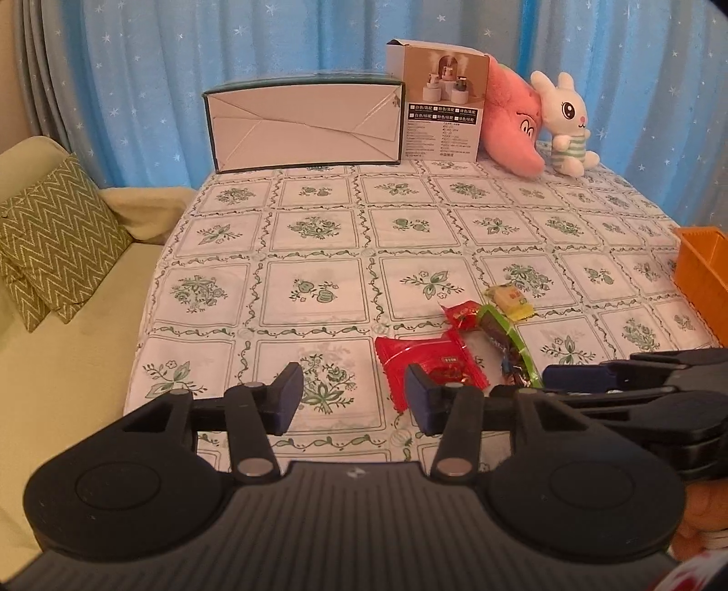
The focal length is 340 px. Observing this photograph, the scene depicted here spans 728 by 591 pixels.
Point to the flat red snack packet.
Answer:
(423, 359)

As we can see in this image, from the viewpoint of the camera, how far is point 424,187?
1.383 feet

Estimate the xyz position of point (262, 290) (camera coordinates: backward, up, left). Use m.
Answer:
(-0.281, -0.003, 0.078)

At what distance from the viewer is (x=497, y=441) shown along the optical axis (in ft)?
0.604

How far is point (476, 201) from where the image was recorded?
401mm

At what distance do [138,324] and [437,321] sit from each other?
717 mm

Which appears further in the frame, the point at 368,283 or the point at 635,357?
the point at 368,283

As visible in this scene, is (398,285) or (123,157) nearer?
(398,285)

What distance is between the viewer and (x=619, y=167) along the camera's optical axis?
0.709 metres

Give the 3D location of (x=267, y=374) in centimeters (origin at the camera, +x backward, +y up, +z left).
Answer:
(-22.2, -6.0, 6.0)

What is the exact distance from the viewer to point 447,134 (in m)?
0.473

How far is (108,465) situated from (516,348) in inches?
8.53

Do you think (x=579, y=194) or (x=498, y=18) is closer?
(x=579, y=194)

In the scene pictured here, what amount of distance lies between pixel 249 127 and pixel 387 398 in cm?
39.5

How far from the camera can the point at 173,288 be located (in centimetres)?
27.6

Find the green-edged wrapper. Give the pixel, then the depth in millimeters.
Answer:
[505, 337], 211 millimeters

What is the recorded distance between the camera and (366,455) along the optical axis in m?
0.183

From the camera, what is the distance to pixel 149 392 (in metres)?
0.199

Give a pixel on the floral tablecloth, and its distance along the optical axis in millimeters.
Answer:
[319,237], 334 millimeters

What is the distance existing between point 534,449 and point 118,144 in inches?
49.29
